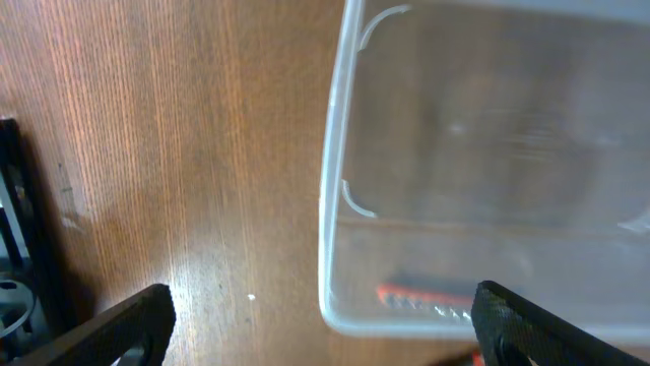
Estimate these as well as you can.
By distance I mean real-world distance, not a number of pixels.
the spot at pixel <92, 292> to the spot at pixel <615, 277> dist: 18.0 inches
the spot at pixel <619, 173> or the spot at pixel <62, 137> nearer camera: the spot at pixel <62, 137>
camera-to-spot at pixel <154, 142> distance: 8.9 inches
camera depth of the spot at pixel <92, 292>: 10.4 inches
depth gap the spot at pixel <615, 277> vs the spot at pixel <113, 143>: 2.9 inches
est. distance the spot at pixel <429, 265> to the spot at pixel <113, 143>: 10.2 inches
